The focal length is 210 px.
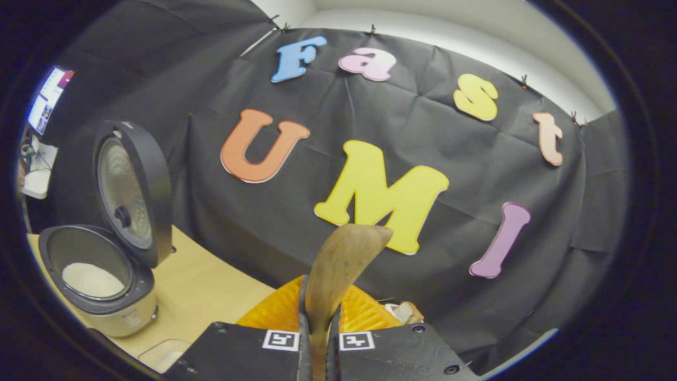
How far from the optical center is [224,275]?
0.57 m

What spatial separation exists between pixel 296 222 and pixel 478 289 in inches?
27.67

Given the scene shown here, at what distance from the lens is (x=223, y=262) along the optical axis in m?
0.65

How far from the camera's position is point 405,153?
0.65 meters

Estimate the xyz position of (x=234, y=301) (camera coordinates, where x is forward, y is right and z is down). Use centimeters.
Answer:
(46.5, -28.6, 35.5)

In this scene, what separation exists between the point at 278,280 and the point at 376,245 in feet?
2.23

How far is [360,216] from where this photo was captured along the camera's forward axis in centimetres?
64.5

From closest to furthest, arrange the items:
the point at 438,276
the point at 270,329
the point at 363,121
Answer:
the point at 270,329 → the point at 438,276 → the point at 363,121

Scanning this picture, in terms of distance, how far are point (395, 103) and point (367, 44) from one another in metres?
0.44

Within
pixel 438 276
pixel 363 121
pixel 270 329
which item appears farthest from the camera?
pixel 363 121

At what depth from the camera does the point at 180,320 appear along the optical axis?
272mm

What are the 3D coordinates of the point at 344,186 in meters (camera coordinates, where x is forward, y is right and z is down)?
(0.671, 0.019, -0.017)

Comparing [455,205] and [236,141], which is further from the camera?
[236,141]

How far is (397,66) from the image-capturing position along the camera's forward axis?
72.3cm

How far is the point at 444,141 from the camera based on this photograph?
0.64 meters

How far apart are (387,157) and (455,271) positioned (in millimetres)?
481

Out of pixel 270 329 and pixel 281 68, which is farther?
pixel 281 68

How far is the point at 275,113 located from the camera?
0.77 meters

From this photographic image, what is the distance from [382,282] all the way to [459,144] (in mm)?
580

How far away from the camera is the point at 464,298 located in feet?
1.79

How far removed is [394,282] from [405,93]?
74.9cm

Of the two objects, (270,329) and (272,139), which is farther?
(272,139)

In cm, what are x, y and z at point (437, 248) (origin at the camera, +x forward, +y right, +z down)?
(58.7, 31.5, 19.7)
